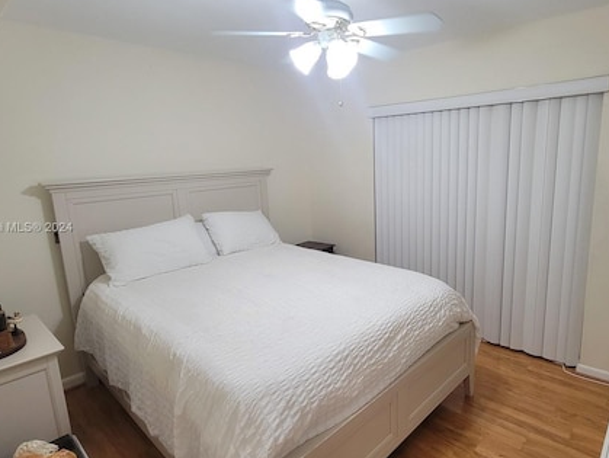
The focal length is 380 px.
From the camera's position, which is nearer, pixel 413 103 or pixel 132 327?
pixel 132 327

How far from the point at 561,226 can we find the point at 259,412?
2.18 metres

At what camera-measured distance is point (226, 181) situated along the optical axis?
330 cm

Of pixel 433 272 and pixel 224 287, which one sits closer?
pixel 224 287

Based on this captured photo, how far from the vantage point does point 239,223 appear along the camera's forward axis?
10.3 ft

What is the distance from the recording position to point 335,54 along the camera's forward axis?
173cm

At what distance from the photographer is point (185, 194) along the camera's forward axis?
308 centimetres

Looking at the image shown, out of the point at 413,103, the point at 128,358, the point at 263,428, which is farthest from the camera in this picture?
the point at 413,103

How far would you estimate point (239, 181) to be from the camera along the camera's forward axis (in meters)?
3.38

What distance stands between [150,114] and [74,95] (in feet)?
1.49

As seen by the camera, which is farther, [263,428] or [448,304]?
[448,304]

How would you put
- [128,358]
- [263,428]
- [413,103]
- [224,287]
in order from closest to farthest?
[263,428] → [128,358] → [224,287] → [413,103]

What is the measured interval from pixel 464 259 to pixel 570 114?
123 centimetres

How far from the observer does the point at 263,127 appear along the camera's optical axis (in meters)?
3.55

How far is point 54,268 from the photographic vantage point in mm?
2610

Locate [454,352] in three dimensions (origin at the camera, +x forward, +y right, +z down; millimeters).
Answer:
(2041, 848, 694)

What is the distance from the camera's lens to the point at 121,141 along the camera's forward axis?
9.20ft

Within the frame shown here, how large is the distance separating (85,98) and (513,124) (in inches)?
110

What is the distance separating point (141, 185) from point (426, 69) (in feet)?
7.38

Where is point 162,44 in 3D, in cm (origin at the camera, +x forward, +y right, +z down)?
(279, -96, -128)

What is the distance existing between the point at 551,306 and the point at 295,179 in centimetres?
251

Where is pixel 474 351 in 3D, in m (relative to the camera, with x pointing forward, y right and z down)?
(2.17, 1.03, 0.73)

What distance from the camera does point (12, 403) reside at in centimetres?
185
